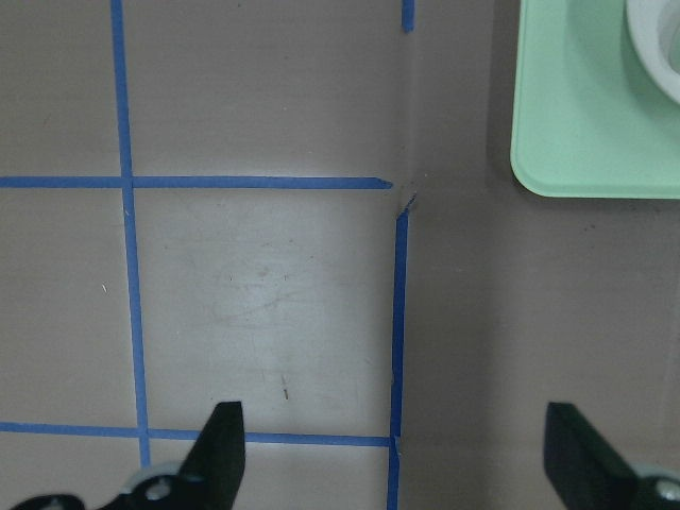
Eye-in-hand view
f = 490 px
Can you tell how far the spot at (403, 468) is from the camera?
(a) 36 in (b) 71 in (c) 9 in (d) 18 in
d
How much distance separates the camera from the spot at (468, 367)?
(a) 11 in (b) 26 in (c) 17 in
c
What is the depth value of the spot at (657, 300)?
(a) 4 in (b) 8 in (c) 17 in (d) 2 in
c
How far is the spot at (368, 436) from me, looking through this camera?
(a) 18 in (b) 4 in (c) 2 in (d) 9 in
a
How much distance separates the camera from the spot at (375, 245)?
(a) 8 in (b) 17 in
b
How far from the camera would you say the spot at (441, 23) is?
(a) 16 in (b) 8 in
a
